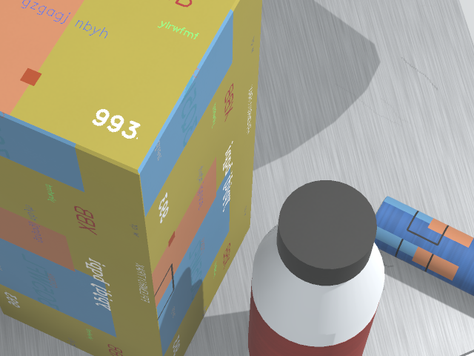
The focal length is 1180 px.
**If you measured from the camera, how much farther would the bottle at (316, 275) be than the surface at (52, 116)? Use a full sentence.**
Behind the surface at (52, 116), at a greater camera distance, sits the bottle at (316, 275), by 5.0 cm.

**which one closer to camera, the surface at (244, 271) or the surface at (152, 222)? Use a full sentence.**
Of the surface at (152, 222) and the surface at (244, 271), the one nearer the lens is the surface at (152, 222).

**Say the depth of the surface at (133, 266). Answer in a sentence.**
The distance from the camera to the surface at (133, 266) comes out to 36.0 cm.

